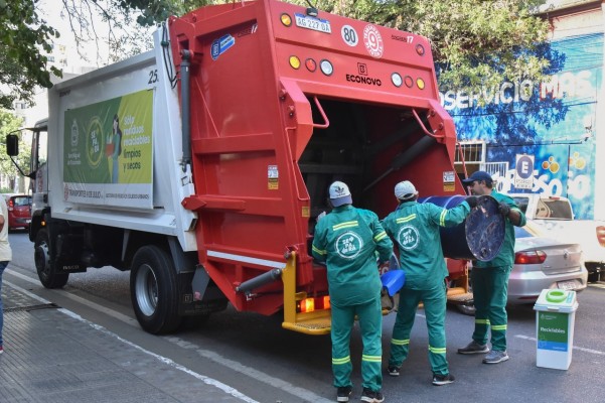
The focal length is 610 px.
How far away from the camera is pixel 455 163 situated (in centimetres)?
625

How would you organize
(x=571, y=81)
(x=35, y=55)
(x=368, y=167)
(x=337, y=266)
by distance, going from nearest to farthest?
(x=337, y=266) → (x=368, y=167) → (x=35, y=55) → (x=571, y=81)

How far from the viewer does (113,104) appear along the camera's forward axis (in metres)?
7.27

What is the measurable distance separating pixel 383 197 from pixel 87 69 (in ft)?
26.9

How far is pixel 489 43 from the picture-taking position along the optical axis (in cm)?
1520

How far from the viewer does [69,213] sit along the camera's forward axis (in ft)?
28.2

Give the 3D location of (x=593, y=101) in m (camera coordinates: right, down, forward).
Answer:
(6.64, -2.29, 14.01)

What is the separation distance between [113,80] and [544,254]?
555 centimetres

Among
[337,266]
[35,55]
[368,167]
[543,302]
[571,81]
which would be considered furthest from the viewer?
[571,81]

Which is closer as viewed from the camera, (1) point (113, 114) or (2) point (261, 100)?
(2) point (261, 100)

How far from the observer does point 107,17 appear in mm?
9320

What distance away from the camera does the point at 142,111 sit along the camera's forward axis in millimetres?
6555

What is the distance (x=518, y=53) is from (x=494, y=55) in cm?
58

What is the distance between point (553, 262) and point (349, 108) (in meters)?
3.12

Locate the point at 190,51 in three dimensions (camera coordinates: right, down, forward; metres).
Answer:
(-1.05, -1.41, 5.79)

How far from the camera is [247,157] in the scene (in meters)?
5.41

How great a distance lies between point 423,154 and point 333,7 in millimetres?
8774

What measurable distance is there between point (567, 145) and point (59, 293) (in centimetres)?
1158

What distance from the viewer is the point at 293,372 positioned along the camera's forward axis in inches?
213

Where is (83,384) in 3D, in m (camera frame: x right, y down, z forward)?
(-1.78, 1.48, 4.97)

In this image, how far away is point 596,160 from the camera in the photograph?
45.9ft

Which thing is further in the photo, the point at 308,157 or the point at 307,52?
the point at 308,157

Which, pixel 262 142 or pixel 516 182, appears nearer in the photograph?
pixel 262 142
